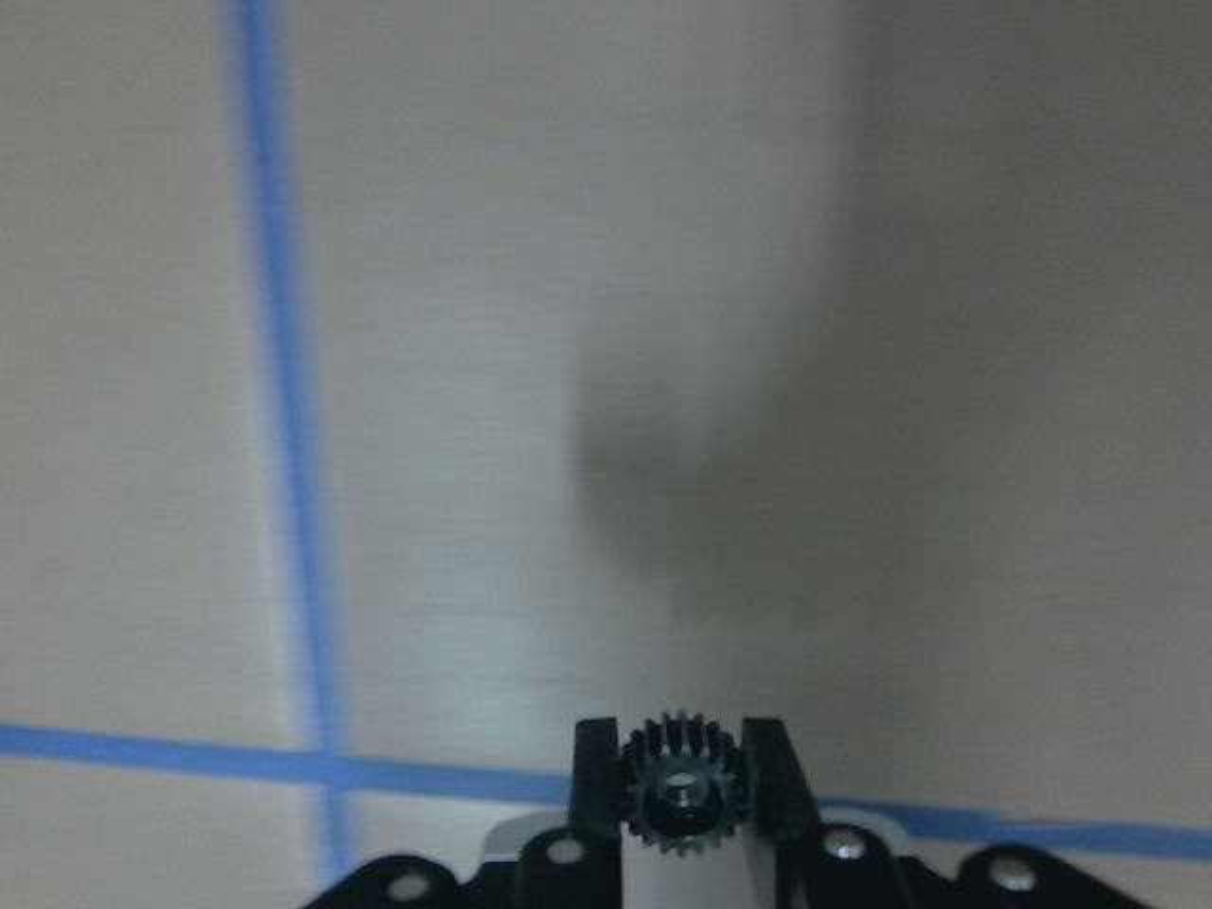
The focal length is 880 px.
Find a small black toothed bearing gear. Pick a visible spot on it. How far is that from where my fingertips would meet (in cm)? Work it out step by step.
Where the fingertips would meet: pixel (679, 772), depth ~ 16.0 cm
Small black toothed bearing gear: pixel (684, 781), depth ~ 13.9 cm
Forward = object depth - fingertip depth = 13.9 - 16.0 = -2.1 cm
Right of the fingertips ~ -0.1 cm
Down from the fingertips ~ -0.6 cm
Straight-line distance = sqrt(forward**2 + right**2 + down**2) = sqrt((-2.1)**2 + (-0.1)**2 + (-0.6)**2) = 2.2 cm
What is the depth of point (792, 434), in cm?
21.0
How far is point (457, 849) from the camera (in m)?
0.248
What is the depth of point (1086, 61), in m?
0.183
